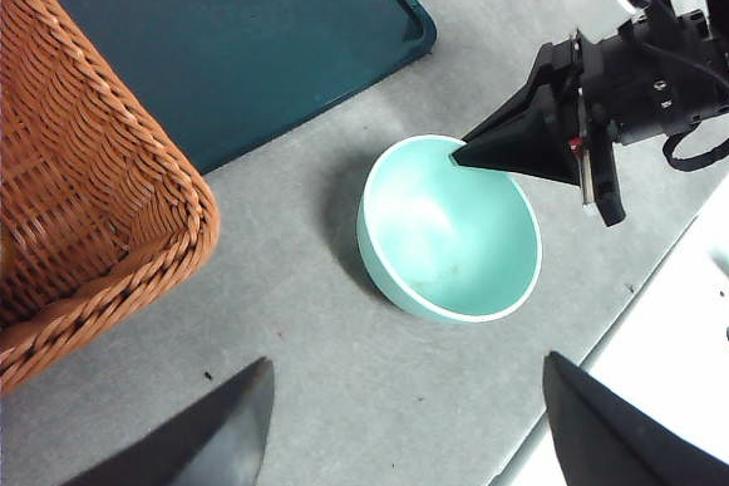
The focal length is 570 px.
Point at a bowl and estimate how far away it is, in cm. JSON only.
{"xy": [449, 227], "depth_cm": 39.2}
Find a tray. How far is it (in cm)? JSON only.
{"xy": [226, 34], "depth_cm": 38.2}
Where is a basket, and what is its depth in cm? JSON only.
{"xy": [75, 182], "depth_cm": 29.8}
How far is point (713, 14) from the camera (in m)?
0.255
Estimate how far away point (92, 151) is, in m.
0.286
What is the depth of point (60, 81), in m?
0.279
